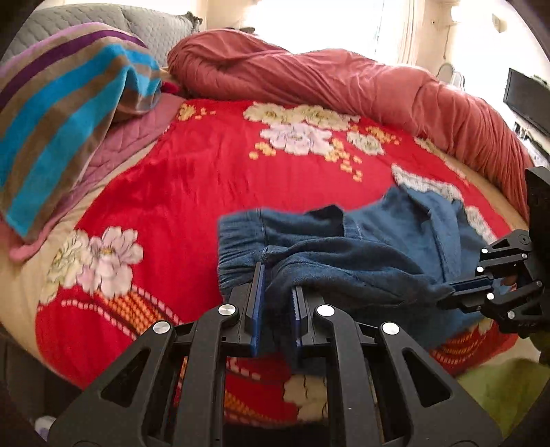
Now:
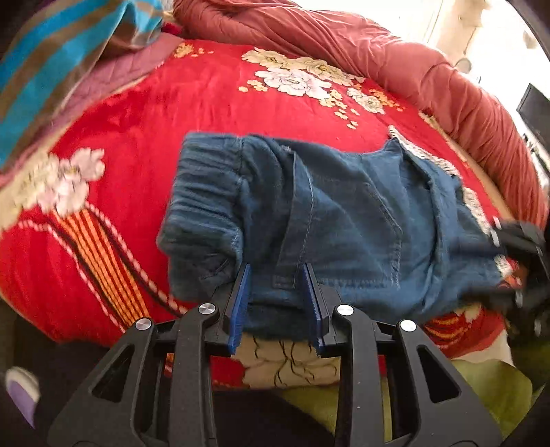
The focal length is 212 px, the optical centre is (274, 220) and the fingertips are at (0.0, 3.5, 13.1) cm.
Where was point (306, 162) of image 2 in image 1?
[321, 226]
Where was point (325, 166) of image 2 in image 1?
[337, 226]
